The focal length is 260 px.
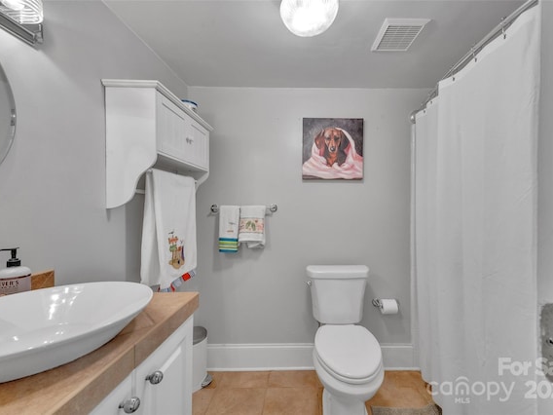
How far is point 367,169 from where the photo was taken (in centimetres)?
191

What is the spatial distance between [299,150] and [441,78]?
3.54 ft

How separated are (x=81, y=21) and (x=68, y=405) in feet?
4.29

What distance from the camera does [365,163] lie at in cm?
191

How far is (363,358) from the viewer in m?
1.28

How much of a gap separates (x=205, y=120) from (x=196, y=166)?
0.54m

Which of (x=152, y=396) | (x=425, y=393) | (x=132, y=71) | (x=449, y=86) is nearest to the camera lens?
(x=152, y=396)

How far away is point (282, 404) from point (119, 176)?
61.5 inches

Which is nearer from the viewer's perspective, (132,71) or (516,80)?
(516,80)

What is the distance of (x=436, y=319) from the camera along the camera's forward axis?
1297mm

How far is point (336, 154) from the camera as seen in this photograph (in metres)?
1.89

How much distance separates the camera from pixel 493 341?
880 millimetres

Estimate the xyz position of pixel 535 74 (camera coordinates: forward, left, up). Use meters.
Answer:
(0.72, -0.75, 0.38)

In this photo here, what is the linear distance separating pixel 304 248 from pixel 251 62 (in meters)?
1.30

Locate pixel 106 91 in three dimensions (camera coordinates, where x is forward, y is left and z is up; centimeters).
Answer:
(119, 75, 52)

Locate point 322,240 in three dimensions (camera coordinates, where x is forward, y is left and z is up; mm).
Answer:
(1921, -350, -243)

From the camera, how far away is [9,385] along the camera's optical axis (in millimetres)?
510

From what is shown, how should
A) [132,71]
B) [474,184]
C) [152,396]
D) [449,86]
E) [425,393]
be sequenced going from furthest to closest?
[425,393] > [132,71] > [449,86] > [474,184] > [152,396]

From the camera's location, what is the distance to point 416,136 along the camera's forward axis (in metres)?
1.61

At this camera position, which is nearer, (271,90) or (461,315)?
(461,315)

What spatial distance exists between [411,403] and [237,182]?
1814 mm

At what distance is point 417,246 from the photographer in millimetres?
1555

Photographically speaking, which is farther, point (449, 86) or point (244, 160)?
point (244, 160)
